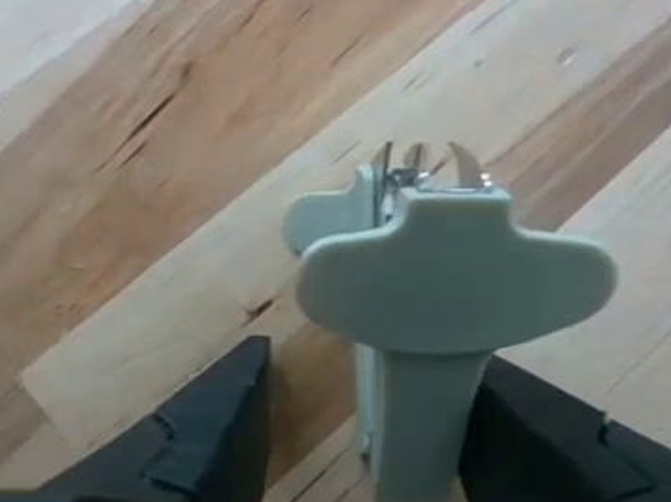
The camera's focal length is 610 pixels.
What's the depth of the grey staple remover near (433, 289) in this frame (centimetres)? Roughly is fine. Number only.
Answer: 7
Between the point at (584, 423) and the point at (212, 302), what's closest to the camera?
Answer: point at (584, 423)
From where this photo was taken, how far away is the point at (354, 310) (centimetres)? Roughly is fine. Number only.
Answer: 7
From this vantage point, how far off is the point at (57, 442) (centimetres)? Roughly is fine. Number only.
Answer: 10
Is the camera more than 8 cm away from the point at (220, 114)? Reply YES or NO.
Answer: YES
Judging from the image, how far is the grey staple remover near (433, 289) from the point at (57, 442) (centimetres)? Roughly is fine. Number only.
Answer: 7
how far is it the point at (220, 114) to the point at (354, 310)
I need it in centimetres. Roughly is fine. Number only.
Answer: 6
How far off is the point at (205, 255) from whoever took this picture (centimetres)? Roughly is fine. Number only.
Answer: 11
